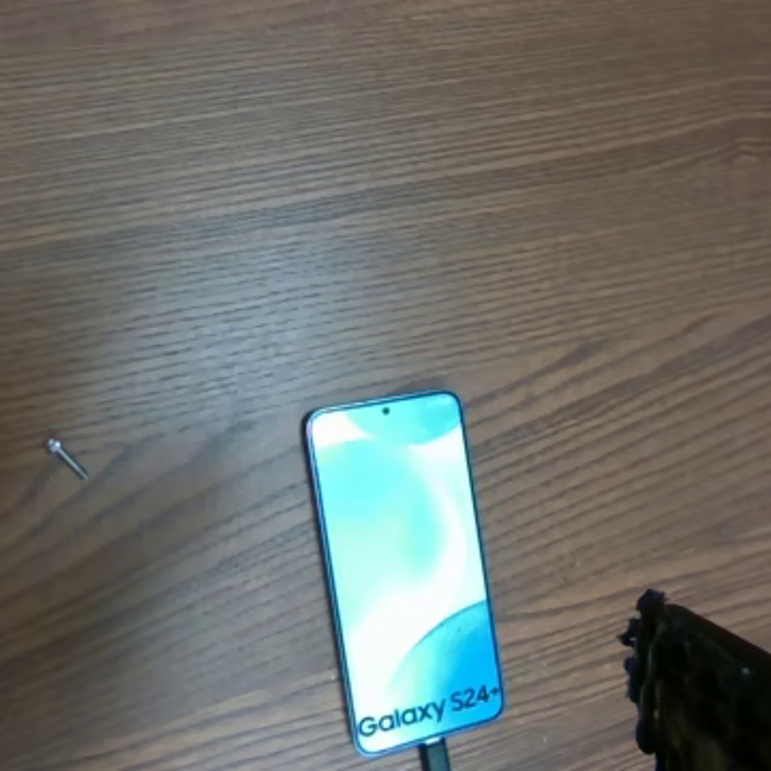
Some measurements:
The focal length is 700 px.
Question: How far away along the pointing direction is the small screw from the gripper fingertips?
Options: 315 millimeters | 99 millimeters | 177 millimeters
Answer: 177 millimeters

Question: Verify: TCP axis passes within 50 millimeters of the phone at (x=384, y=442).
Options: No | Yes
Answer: No

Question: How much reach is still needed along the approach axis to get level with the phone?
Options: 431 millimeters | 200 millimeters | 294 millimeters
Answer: 200 millimeters

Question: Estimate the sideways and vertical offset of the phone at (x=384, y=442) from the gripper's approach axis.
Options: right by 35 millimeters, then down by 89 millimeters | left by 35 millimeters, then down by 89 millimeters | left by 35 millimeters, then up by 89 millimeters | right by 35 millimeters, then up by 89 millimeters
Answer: right by 35 millimeters, then down by 89 millimeters

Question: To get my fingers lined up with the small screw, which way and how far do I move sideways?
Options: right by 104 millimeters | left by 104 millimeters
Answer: left by 104 millimeters

